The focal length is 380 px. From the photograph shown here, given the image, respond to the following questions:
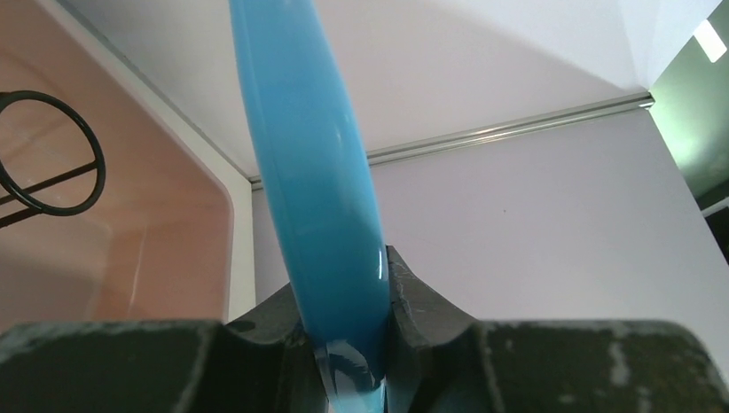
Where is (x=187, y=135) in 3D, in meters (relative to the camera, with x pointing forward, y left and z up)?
(0.677, 0.316, 0.128)

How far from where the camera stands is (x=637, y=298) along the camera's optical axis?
0.742 metres

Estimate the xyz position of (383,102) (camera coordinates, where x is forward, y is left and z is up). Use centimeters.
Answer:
(74.6, -3.7, 20.4)

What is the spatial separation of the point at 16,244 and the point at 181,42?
0.344 m

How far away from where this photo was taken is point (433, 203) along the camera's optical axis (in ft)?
2.856

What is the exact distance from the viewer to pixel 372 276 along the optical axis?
0.080m

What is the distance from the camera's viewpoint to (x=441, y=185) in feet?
2.900

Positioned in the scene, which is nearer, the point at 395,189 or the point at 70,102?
the point at 70,102

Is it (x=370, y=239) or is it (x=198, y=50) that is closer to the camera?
(x=370, y=239)

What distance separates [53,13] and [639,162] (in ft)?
3.286

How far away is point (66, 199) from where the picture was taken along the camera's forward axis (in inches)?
14.82

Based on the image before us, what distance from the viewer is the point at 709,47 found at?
1.947 m

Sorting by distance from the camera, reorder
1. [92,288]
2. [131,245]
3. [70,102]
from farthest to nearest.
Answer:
[131,245], [92,288], [70,102]

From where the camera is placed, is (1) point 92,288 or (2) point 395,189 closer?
(1) point 92,288

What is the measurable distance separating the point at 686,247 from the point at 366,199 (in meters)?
0.945

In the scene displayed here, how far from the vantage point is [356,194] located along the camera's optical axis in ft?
0.252

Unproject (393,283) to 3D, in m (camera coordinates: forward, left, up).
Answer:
(0.101, -0.008, -0.020)

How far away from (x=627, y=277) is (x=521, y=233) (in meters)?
0.215

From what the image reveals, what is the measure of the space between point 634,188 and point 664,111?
1678 mm

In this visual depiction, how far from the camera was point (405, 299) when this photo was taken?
0.091 metres

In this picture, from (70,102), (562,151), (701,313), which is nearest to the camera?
(70,102)

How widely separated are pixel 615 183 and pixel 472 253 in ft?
1.148

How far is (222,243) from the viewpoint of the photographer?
1.363ft
